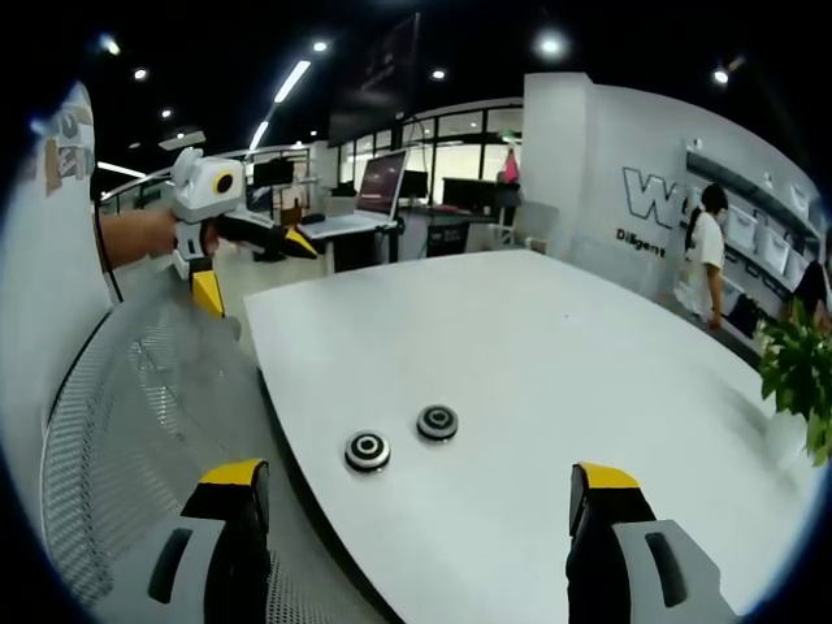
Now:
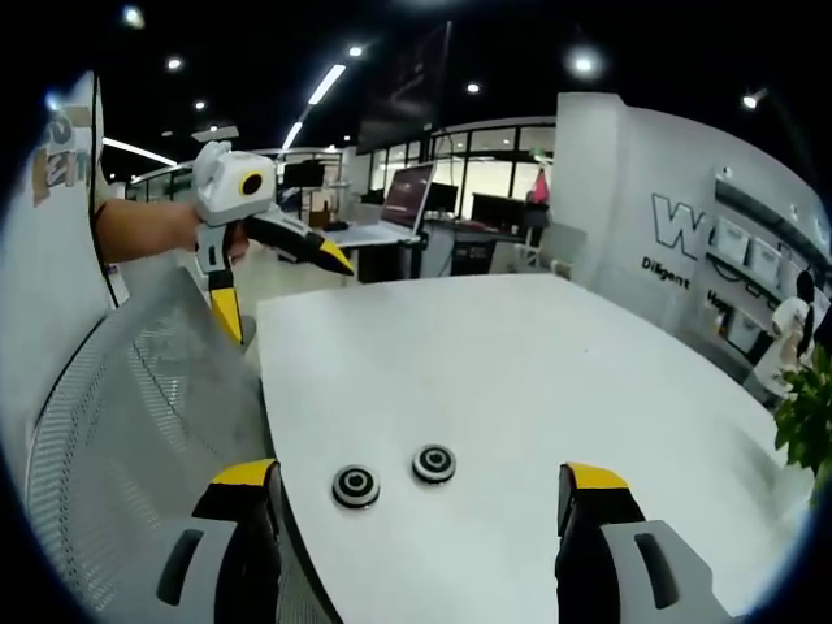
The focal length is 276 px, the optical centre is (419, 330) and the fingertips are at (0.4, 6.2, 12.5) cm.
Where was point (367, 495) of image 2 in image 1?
[379, 458]
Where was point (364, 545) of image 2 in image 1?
[379, 508]
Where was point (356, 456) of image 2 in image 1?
[363, 423]
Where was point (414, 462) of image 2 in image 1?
[418, 422]
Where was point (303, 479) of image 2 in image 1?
[315, 451]
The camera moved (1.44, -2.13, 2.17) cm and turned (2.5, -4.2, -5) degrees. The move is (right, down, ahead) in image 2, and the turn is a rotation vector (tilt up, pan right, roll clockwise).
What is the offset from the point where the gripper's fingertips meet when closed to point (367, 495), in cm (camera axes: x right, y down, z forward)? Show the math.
Same point in image 1: (379, 458)
Lens distortion: too large to triangulate
Depth ≈ 20.2 cm
Right of the camera ≈ -4.4 cm
Down from the camera ≈ 14.1 cm
From the fingertips = (right, down, depth) − fingertips = (-4.4, 14.1, 20.2) − (0.4, 6.2, 12.5) = (-4.8, 7.9, 7.7) cm
Would closing now pinch that exact spot? no
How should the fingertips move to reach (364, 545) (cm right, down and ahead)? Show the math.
Same point in image 1: (379, 508)
Lens distortion: too large to triangulate
Depth ≈ 17.3 cm
Right of the camera ≈ -4.5 cm
Down from the camera ≈ 17.7 cm
From the fingertips = (right, down, depth) − fingertips = (-4.5, 17.7, 17.3) − (0.4, 6.2, 12.5) = (-4.9, 11.5, 4.8) cm
Would closing now pinch that exact spot? no
